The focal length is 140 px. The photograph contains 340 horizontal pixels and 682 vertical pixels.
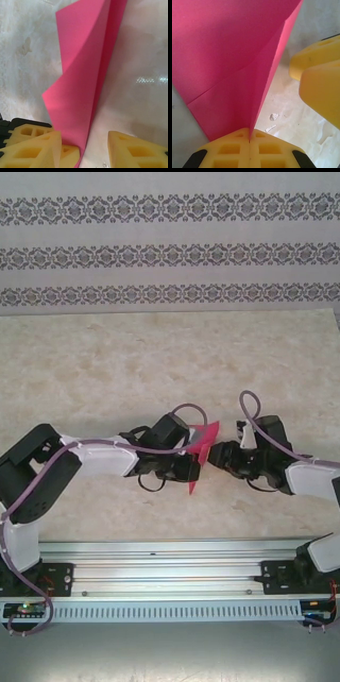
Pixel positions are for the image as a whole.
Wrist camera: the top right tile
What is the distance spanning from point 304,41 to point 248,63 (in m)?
0.066

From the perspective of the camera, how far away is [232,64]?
0.287ft

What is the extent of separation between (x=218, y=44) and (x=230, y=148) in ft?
0.193

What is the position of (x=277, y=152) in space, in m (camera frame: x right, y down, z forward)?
(0.011, 0.035, 0.071)

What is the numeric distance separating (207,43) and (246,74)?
0.032m

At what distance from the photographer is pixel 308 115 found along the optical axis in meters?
0.144

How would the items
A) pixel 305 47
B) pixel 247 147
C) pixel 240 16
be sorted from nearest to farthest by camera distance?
pixel 247 147 → pixel 240 16 → pixel 305 47

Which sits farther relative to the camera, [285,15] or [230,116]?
[285,15]

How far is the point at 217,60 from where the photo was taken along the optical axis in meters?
0.082

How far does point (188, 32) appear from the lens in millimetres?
70

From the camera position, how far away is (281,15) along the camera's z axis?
0.108 m

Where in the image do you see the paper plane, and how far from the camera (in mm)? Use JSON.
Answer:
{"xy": [225, 52], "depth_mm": 84}

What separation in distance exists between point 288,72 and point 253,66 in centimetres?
3.7

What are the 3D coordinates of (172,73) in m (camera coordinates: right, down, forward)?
(-0.042, -0.005, 0.067)

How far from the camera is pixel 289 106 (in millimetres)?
125

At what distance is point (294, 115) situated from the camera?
130mm

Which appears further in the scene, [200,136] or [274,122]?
[274,122]

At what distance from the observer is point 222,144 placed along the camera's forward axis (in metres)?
0.069
